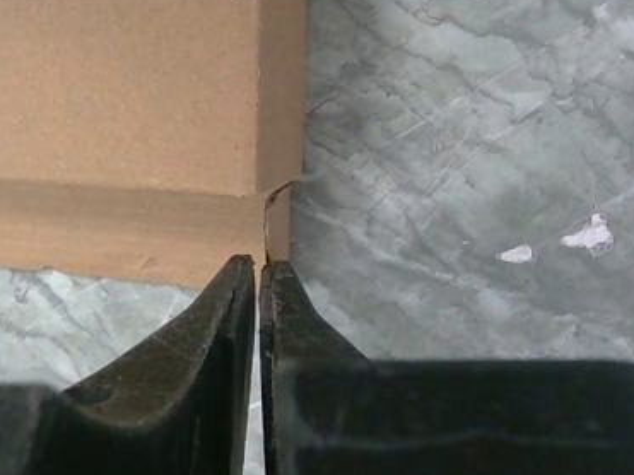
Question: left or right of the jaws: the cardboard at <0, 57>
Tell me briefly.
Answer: The cardboard at <0, 57>? left.

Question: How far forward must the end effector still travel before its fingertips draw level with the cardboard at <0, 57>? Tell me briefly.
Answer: 34 mm in the pointing direction.

